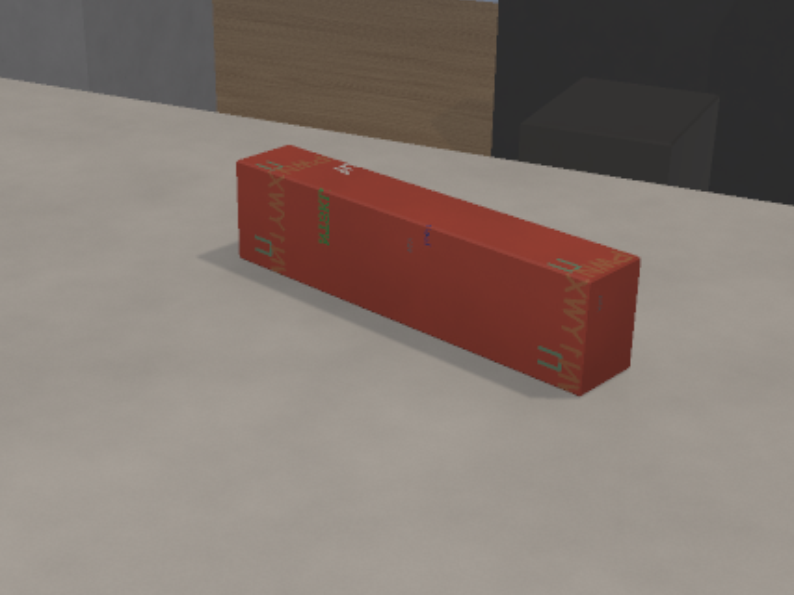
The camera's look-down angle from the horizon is 24 degrees.
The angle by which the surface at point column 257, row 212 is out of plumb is 0 degrees.
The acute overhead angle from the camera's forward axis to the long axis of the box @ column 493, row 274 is 48 degrees.
